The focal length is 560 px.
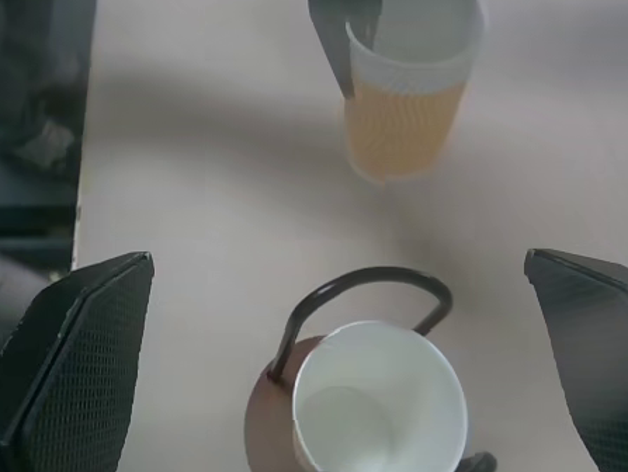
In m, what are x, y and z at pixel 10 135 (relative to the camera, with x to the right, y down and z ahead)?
(-0.562, -0.186, 0.994)

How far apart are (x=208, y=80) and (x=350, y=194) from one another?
14.4cm

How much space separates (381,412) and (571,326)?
0.787 feet

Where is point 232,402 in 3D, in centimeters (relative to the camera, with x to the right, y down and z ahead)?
(-4.5, 9.3, 31.0)

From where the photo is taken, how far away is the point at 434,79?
0.866ft

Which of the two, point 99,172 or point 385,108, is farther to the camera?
point 99,172

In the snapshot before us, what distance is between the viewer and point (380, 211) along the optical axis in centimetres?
38.1

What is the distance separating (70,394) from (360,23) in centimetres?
23.9

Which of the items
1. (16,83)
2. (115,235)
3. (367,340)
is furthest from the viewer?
(16,83)

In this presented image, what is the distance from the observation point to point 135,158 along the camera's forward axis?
1.250 ft

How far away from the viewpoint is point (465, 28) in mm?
281

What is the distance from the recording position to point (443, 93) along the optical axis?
10.80 inches

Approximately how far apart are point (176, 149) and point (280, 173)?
0.249ft

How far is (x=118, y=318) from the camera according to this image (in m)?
0.083

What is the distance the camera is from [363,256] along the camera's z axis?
0.364 m

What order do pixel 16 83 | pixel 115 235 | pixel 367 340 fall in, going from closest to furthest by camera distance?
pixel 367 340 → pixel 115 235 → pixel 16 83

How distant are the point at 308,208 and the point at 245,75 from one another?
12.7 cm

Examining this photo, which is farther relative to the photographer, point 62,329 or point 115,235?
point 115,235

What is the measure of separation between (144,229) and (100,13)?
21.0cm

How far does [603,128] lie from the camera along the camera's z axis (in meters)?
0.450

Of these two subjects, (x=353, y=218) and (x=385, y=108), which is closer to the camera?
(x=385, y=108)

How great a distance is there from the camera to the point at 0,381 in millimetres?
61

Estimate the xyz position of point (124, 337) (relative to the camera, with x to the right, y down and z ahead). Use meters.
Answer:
(-0.030, 0.016, 0.086)
